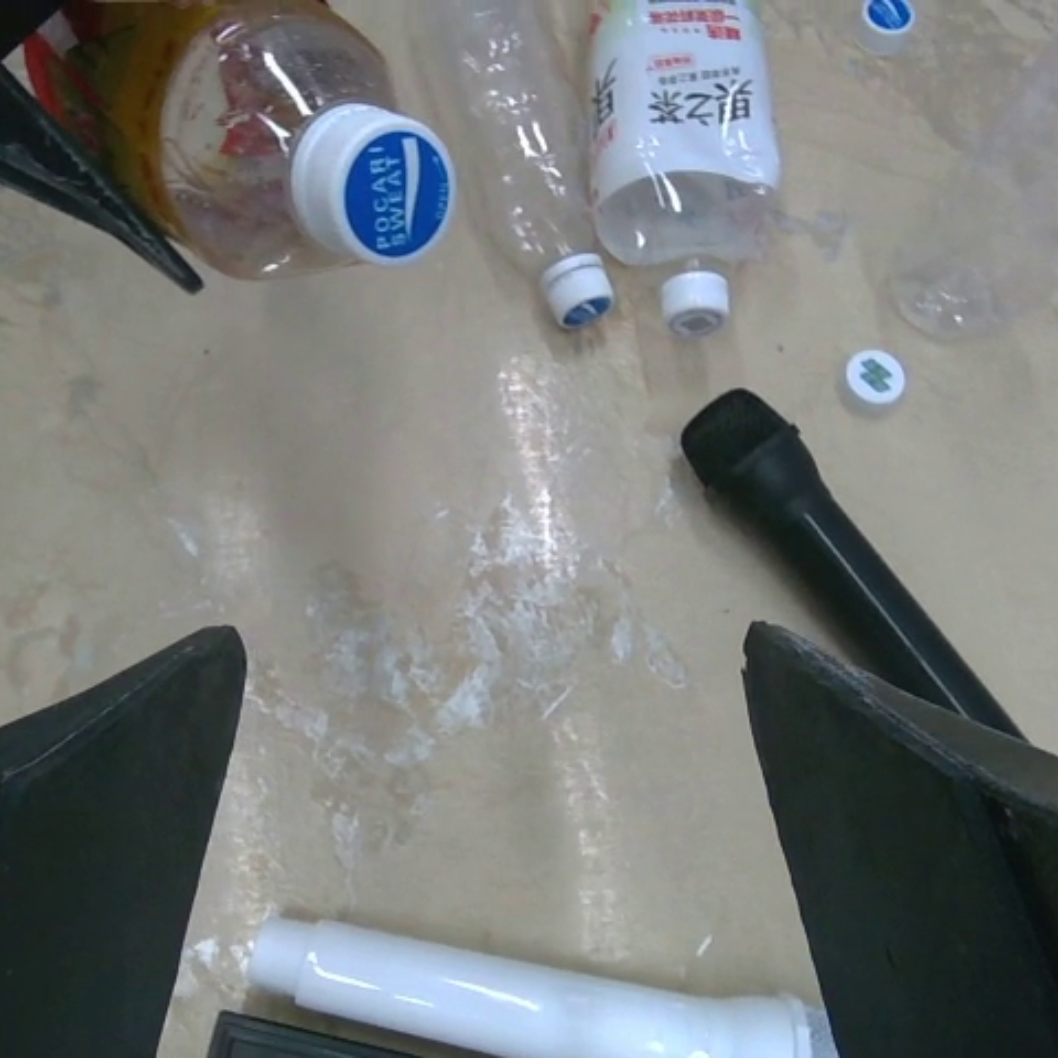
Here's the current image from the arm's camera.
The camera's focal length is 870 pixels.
If depth keying removed only the more distant of the white tube and the white cap at (373, 175), would the white cap at (373, 175) disappear from the picture?
no
At a constant speed, which of the white cap at (373, 175) or the white tube would the camera reach sooner if heading straight for it?
the white cap
Would the white tube have a smaller row number than the white cap at (373, 175) in an image array where row 0 is the top?
no
